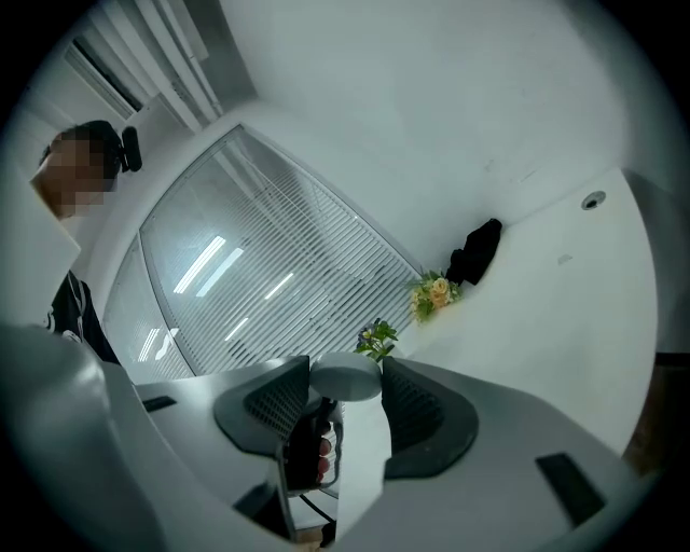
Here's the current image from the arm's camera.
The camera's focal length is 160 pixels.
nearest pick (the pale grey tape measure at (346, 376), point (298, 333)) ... The pale grey tape measure at (346, 376).
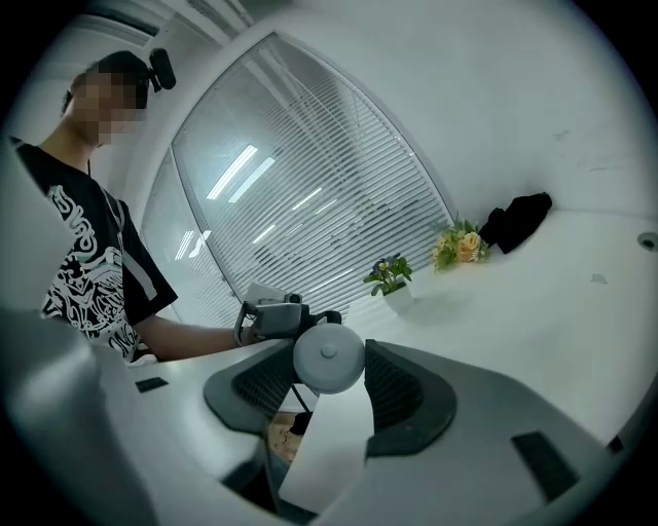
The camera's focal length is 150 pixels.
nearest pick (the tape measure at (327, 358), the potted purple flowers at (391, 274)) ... The tape measure.
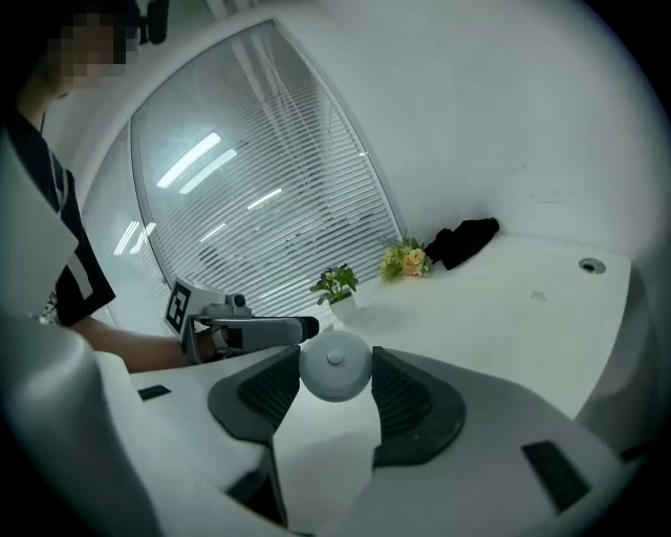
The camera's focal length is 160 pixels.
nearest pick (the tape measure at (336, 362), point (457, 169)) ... The tape measure at (336, 362).
